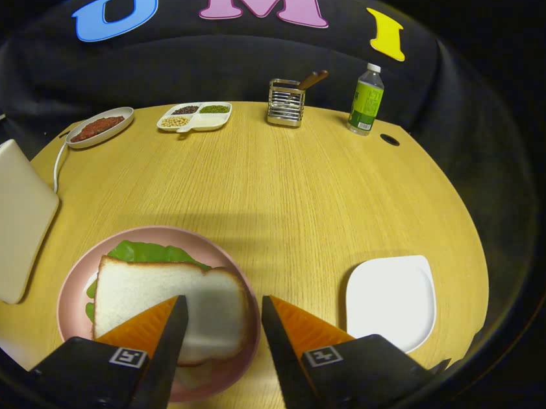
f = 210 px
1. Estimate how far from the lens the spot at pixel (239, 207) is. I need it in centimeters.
About 25.5 cm.
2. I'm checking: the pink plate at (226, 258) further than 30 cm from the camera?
No.
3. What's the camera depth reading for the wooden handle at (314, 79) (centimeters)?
About 31.0 cm.
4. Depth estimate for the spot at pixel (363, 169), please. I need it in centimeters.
About 34.9 cm.
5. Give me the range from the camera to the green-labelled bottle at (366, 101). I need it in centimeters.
About 38.1 cm.
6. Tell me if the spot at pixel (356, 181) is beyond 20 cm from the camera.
Yes.
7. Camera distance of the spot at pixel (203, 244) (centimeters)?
About 18.4 cm.
